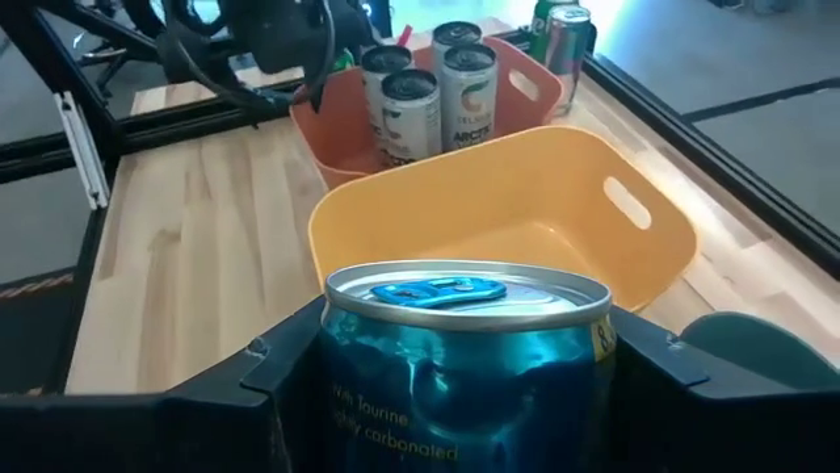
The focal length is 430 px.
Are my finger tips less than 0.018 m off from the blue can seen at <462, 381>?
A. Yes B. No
B
